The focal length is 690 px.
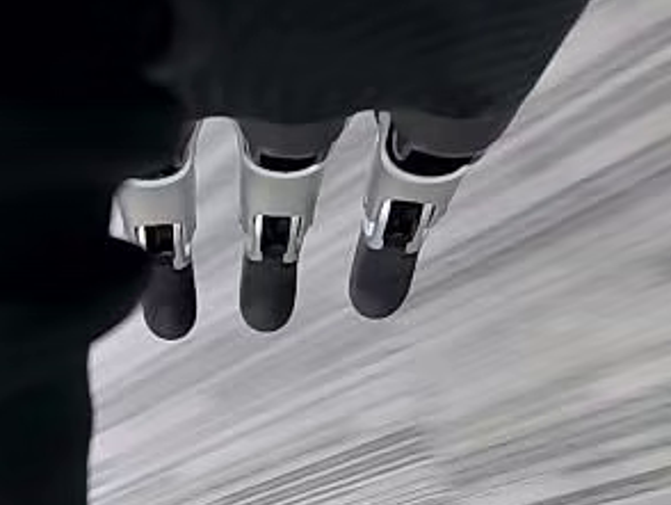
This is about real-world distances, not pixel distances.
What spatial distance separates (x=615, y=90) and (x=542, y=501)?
34.3 centimetres

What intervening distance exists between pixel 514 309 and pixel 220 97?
584mm

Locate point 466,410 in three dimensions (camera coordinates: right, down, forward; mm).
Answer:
(121, 147, 656)

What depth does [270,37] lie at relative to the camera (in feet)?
0.272

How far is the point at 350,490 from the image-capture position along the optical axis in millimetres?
703

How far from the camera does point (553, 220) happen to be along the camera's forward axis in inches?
25.26

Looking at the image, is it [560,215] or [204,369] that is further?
[204,369]

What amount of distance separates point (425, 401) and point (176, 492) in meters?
0.355

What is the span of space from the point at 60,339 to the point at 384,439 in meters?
0.667

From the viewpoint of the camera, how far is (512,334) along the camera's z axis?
25.38 inches

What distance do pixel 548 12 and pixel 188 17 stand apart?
0.161 feet

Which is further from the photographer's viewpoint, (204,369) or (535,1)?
(204,369)

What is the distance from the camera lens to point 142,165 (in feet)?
0.212

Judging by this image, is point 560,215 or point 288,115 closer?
point 288,115

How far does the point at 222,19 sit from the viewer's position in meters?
0.074

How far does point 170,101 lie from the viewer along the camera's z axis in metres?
0.064

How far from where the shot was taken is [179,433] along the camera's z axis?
2.752ft

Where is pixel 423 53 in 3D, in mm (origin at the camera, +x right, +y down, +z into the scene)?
(10, -24, 93)

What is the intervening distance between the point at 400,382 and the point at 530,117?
261 millimetres

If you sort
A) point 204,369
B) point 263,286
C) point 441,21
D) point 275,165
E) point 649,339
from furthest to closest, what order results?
point 204,369, point 649,339, point 263,286, point 275,165, point 441,21

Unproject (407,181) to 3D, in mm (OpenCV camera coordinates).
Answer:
(14, -14, 153)

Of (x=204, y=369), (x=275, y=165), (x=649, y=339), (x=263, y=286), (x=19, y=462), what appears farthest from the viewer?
(x=204, y=369)

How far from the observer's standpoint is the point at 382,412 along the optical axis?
2.295 feet
